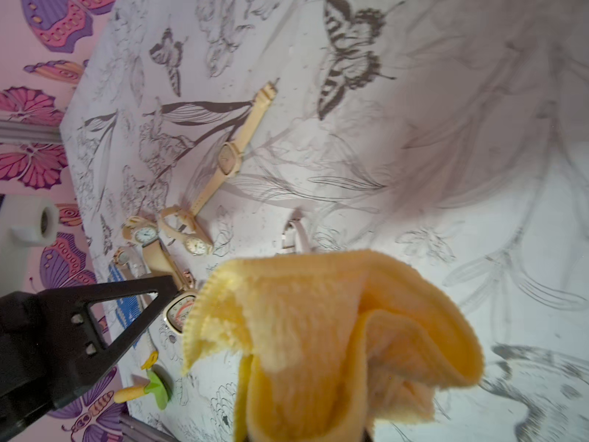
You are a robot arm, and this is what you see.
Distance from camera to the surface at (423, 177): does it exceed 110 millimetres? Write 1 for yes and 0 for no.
1
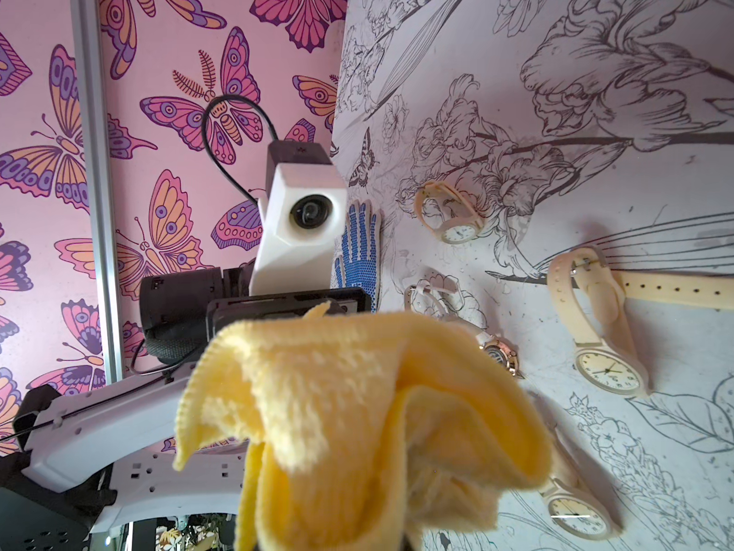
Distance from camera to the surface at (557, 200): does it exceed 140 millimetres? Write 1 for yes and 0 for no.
1
